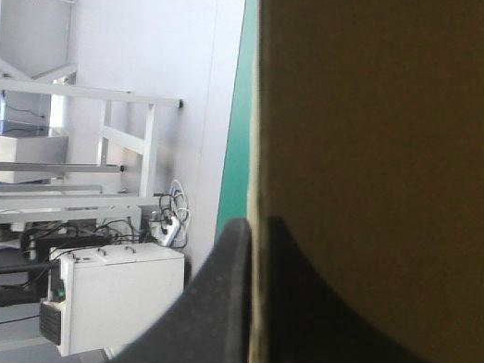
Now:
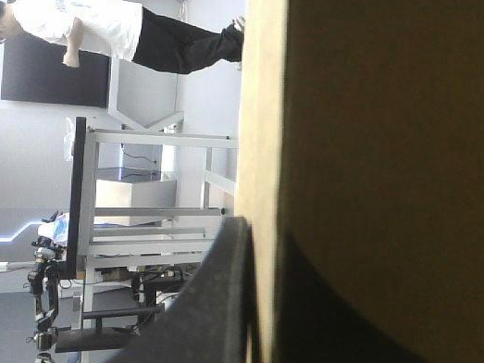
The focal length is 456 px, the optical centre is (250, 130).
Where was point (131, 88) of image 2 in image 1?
[16, 33]
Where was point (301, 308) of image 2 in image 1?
on the gripper
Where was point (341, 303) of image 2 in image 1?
on the gripper
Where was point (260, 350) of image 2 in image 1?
on the gripper
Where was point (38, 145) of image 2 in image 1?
out of view
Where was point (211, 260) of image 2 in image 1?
on the gripper
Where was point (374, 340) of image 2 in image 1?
on the gripper
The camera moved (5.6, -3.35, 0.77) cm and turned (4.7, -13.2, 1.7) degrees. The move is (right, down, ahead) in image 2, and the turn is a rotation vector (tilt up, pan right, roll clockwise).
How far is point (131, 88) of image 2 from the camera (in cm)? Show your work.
In image 1: (16, 33)
Lens distortion: small
Corrected for the turn = (16, 33) rotated by (-4.7, 13.2, -1.7) degrees = (137, 83)
Shift in x = 137 - 131 = 6 px, too small to triangulate
Estimated depth ≈ 345.6 cm
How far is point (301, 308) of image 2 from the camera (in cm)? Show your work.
In image 1: it moves with the camera, so can't triangulate
Estimated depth ≈ 7.8 cm
